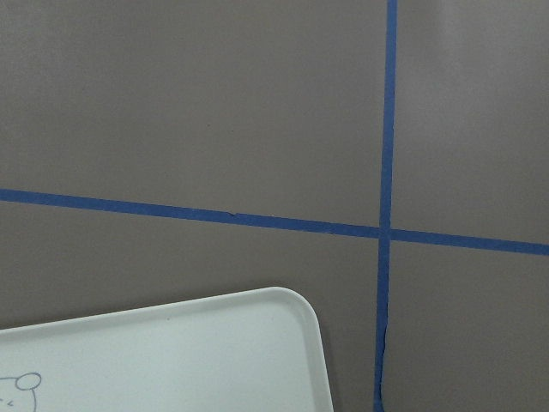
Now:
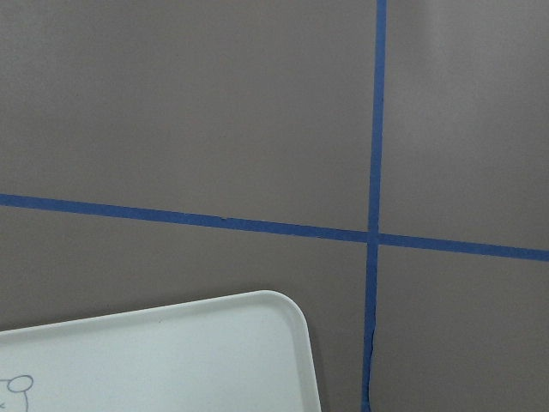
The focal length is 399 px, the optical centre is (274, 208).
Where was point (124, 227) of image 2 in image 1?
[132, 223]
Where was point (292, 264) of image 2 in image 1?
[302, 261]
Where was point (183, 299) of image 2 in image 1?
[191, 296]
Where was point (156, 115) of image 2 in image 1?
[163, 109]
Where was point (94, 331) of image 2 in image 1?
[102, 329]
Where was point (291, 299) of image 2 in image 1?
[301, 296]
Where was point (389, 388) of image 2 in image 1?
[402, 386]
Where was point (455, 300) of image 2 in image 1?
[468, 297]
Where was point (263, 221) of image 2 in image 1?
[273, 216]
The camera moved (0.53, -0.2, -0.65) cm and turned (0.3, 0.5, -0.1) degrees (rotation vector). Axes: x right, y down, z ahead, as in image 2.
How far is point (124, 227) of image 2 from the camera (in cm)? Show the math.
Match in image 1: (132, 223)
Lens distortion: small
Without the rotation = (132, 223) rotated by (-0.3, -0.5, 0.1) degrees = (128, 225)
Shift in x = 128 - 124 = 4 px, too small to triangulate
Depth by eye ≈ 34.0 cm
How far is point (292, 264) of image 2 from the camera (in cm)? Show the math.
Match in image 1: (302, 261)
Lens distortion: small
Without the rotation = (302, 261) rotated by (-0.3, -0.5, 0.1) degrees = (298, 263)
Shift in x = 298 - 292 = 6 px, too small to triangulate
Depth by eye ≈ 34.4 cm
